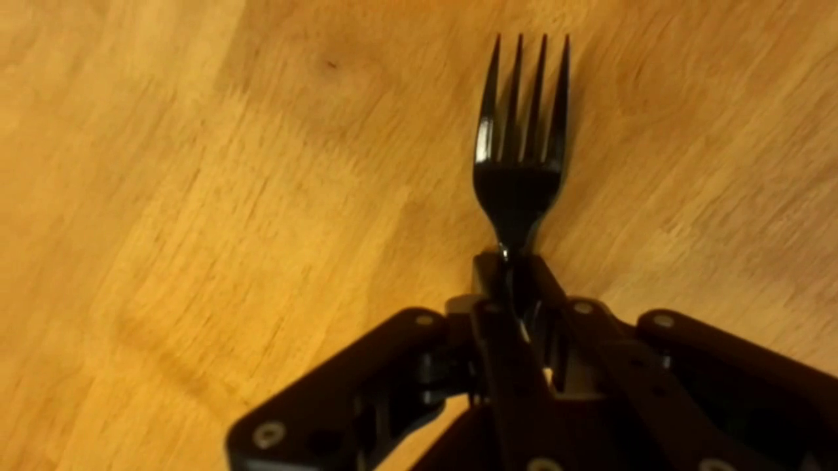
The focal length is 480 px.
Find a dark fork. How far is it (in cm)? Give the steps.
Pixel: (519, 174)
Endpoints: (476, 145), (564, 150)
Apparent size = √((564 − 476)² + (150 − 145)²) = 88 px
Real size ≈ 2.8 cm
Depth = focal length × real size ÷ apparent size = 480 × 2.8 ÷ 88 = 15.3 cm
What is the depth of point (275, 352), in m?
0.193
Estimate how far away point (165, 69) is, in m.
0.162
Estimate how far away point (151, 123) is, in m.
0.168
